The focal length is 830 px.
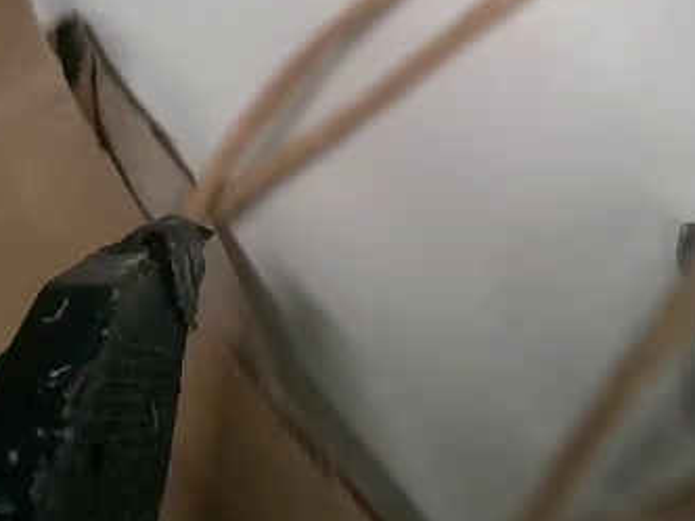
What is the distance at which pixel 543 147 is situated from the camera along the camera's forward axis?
113 mm

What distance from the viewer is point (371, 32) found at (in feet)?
0.42

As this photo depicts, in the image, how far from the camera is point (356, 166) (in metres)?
0.13

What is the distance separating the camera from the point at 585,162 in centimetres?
10.9

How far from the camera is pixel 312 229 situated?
129mm

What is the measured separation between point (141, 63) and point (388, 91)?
0.173 ft

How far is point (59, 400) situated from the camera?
6.8cm

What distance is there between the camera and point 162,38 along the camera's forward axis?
15.0cm

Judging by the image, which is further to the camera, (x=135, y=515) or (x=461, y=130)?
(x=461, y=130)

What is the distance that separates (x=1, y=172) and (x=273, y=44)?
49 mm

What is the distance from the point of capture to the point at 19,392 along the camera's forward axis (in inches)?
2.73

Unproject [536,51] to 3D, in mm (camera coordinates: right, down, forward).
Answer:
(27, -30, 115)

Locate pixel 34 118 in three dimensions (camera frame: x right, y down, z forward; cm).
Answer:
(-5.1, -2.4, 13.6)

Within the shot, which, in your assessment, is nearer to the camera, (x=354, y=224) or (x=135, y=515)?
(x=135, y=515)

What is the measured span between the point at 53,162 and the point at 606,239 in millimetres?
88

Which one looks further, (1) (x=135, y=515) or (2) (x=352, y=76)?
(2) (x=352, y=76)

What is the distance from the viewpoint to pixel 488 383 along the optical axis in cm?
11.1

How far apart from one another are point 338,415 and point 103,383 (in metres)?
0.05

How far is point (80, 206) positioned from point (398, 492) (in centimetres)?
6.9

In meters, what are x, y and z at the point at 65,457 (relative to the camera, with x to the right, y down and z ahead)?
(-0.021, 0.015, 0.065)

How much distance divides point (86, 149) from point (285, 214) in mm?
37
